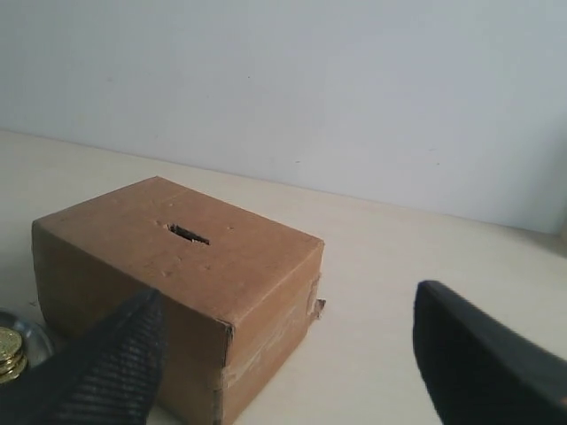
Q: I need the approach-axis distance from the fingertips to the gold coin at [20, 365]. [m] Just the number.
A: 0.178
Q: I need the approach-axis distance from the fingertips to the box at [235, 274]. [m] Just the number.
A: 0.171
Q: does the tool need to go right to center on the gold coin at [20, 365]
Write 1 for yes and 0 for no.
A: 0
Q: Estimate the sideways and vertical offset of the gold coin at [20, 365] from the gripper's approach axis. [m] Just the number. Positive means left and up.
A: [+0.204, -0.171]
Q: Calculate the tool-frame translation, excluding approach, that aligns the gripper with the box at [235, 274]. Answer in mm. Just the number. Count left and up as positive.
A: [+33, -87]
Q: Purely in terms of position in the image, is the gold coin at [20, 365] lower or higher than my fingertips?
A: lower
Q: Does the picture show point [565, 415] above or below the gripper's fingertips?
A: below
